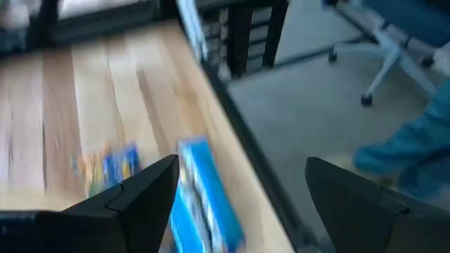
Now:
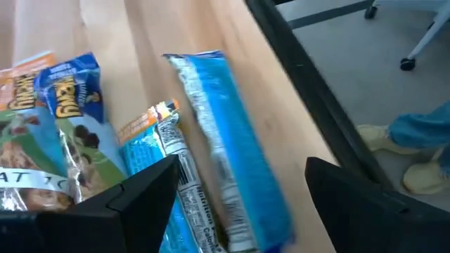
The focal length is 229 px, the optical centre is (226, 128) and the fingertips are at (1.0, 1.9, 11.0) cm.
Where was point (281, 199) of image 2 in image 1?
[236, 220]
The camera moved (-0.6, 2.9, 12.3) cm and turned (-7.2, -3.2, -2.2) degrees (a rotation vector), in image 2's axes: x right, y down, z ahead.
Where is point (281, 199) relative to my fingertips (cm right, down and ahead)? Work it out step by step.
Same point in image 1: (236, 220)
Lens distortion: small
Without the rotation = (236, 220) rotated by (7.2, 3.2, 2.2) degrees = (245, 189)
Parallax in x = 245 - 281 = -36 px
Pixels from centre = 245 - 226 = 19 px
Depth = (focal length * move right - pixels from centre * move ahead) / parallax = (229 * (-0.6) - 19 * 12.3) / (-36) = (-137.4 - 233.7) / (-36) = -371.1 / (-36) = 10.3 cm
Right of the camera = (x - centre x) * depth / focal length = (281 - 226) * 10.3 / 229 = 2.5 cm
Down from the camera = (y - centre y) * depth / focal length = (199 - 128) * 10.3 / 229 = 3.2 cm
Offset = (right, down, depth) - fingertips = (2.5, 3.2, 10.3) - (1.0, 1.9, 11.0) = (1.5, 1.3, -0.7) cm
Would closing now pinch that exact spot? maybe
